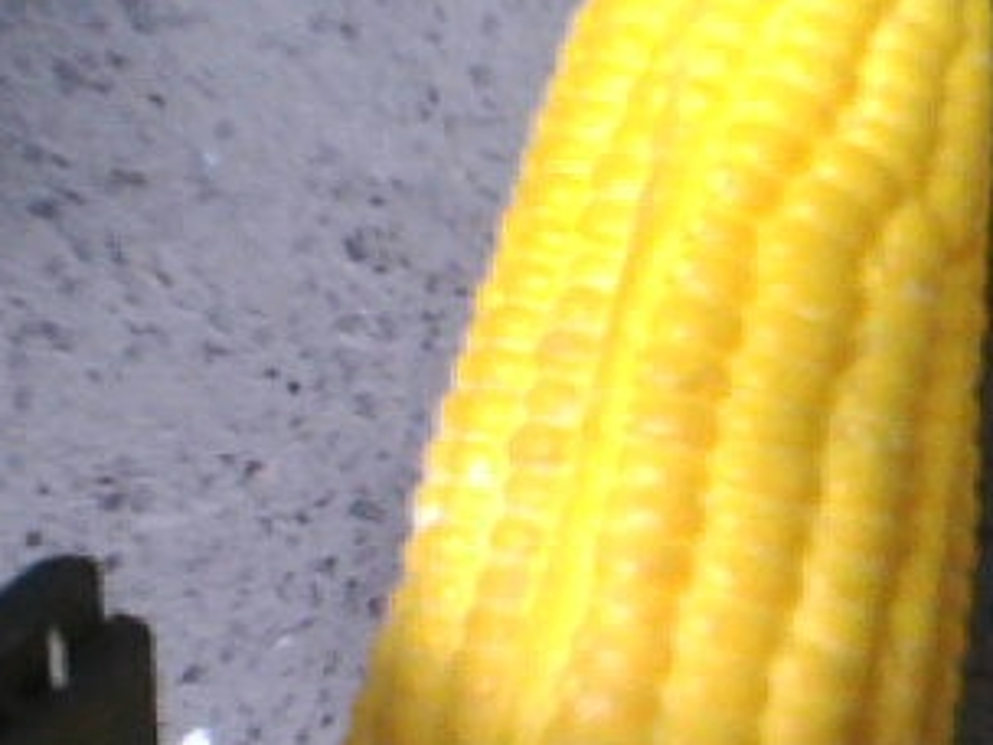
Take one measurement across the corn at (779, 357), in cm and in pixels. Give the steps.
Real size: about 4.6 cm
Edges: (472, 317), (980, 384)
Size in pixels = sqrt((980 - 472)^2 + (384 - 317)^2) = 512 px
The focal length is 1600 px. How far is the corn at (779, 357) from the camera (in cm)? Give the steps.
Distance from the camera = focal length * real size / size in pixels = 1600 * 4.6 / 512 = 14.4 cm
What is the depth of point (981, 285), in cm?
14.7
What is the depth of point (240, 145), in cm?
20.0
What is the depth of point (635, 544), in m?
0.13
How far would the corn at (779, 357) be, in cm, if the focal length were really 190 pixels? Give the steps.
Distance from the camera = focal length * real size / size in pixels = 190 * 4.6 / 512 = 1.7 cm
